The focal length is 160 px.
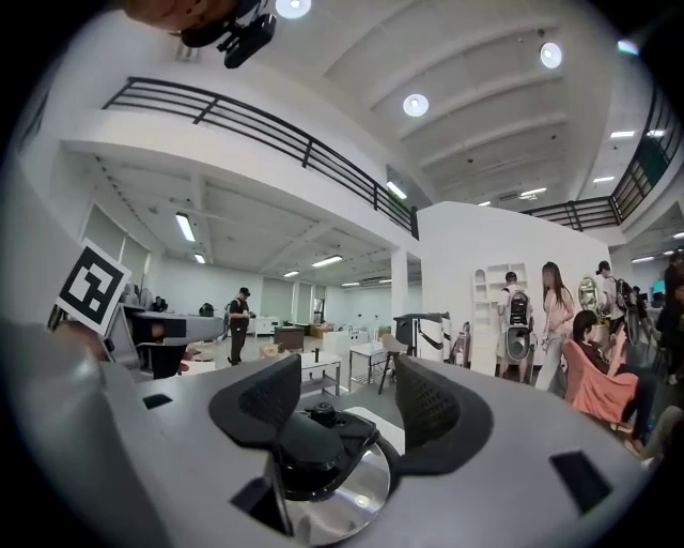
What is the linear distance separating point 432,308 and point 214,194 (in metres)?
4.614

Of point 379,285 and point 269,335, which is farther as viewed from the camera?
point 379,285

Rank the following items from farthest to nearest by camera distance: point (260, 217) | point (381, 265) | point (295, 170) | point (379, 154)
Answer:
point (381, 265), point (379, 154), point (260, 217), point (295, 170)

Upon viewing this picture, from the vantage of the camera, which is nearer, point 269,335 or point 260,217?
point 260,217

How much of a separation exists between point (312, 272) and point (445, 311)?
191.82 inches

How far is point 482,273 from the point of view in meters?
2.549

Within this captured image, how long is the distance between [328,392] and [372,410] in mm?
779

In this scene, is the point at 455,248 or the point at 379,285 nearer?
the point at 455,248

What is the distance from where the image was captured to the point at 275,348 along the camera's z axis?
3112 millimetres

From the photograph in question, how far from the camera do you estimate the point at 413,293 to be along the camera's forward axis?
6033 millimetres

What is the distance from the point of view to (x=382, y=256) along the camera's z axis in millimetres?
4192

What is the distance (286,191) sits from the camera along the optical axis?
1.661m

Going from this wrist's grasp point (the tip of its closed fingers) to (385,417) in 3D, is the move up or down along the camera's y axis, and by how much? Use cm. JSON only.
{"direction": "down", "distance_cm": 142.2}

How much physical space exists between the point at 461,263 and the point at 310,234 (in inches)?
122.99

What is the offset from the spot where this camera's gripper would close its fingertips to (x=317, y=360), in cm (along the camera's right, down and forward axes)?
(-35.6, 96.3, 171.6)

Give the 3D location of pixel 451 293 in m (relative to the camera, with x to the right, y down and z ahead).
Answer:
(2.176, 0.359, 3.043)

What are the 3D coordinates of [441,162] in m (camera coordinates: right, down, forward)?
(3.369, -4.099, 4.582)

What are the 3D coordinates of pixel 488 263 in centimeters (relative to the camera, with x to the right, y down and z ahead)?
(271.1, -24.7, 251.7)

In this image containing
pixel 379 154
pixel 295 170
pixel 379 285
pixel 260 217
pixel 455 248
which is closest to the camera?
pixel 295 170

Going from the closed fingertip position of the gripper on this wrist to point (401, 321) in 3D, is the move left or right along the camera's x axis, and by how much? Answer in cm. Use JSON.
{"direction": "right", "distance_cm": 85.0}

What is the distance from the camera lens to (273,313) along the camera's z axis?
6.523m

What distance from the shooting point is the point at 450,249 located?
3.191 meters

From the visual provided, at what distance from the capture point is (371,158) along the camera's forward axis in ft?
11.784

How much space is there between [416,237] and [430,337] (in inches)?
110.13

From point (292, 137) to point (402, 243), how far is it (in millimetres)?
2783

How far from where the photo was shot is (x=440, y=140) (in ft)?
12.669

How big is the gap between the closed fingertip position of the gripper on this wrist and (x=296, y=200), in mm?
2070
